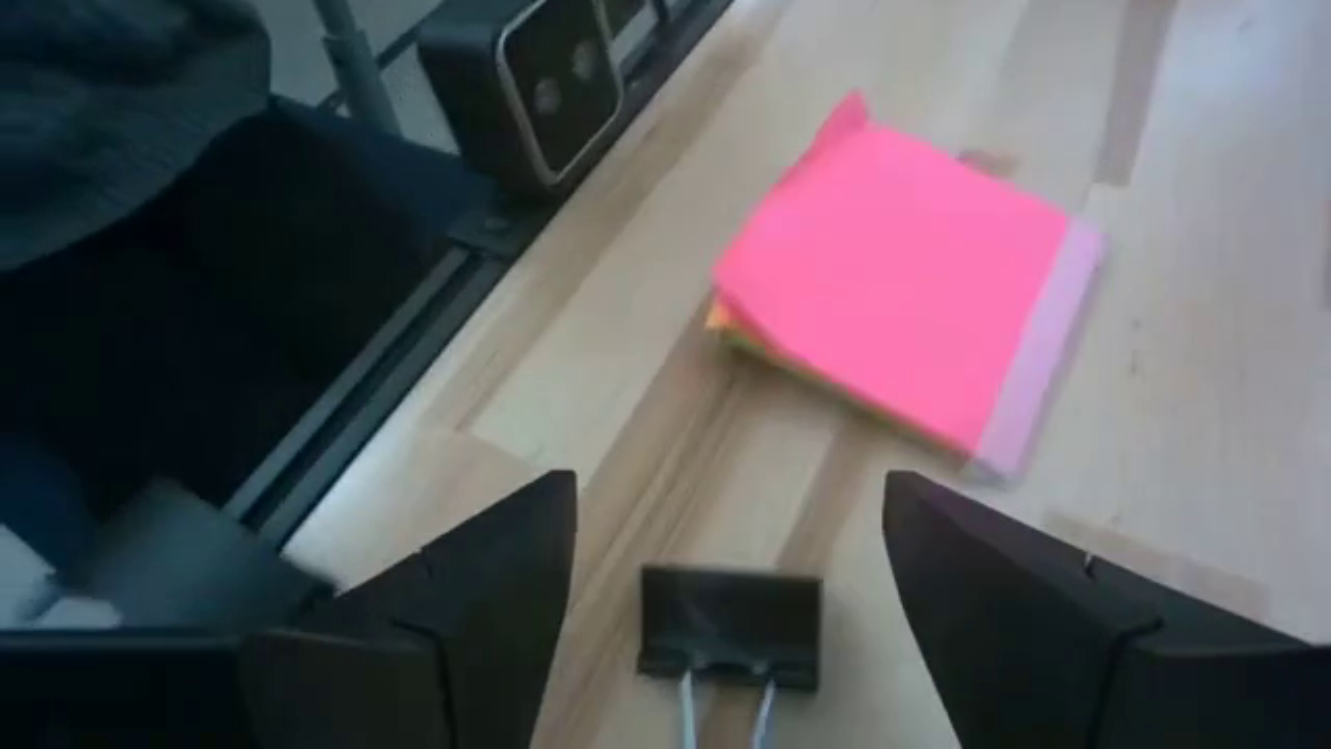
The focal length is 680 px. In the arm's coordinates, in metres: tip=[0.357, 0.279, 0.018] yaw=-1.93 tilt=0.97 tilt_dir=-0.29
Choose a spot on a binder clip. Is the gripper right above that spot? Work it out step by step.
Binder clip: at (733, 623)
Spot straight below the gripper: (736, 561)
Gap right in the picture ≈ -0.001 m
Gap up in the picture ≈ -0.014 m
Picture right, in the arm's axes = (cos(yaw), sin(yaw)) = (cos(-1.93), sin(-1.93)) = (-0.352, -0.936)
Picture up, in the arm's axes = (-sin(yaw), cos(yaw)) = (0.936, -0.352)
Move = gap right * picture right + gap up * picture up = -0.001 * (-0.352, -0.936) + (-0.014) * (0.936, -0.352) = (-0.013, 0.006) m
Target = tip + move = (0.357, 0.279) + (-0.013, 0.006) = (0.344, 0.285) m
Distance to move = sqrt((-0.013)^2 + 0.006^2) = 0.014 m
Lined up (within 0.02 m)? 0.014 < 0.02, so yes
